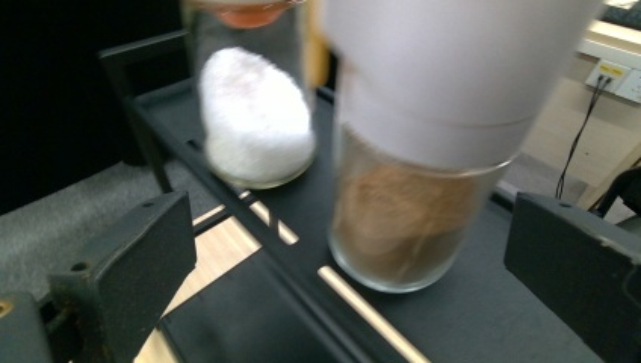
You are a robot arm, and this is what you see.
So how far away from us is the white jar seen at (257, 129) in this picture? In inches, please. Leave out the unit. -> 7.0
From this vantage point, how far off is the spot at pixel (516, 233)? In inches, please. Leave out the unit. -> 3.6
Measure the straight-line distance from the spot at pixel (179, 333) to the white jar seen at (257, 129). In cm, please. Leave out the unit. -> 34.2
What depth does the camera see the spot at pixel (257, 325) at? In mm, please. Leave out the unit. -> 415
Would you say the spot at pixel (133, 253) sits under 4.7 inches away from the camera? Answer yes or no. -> Yes.
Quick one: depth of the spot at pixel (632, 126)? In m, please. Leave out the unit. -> 1.127
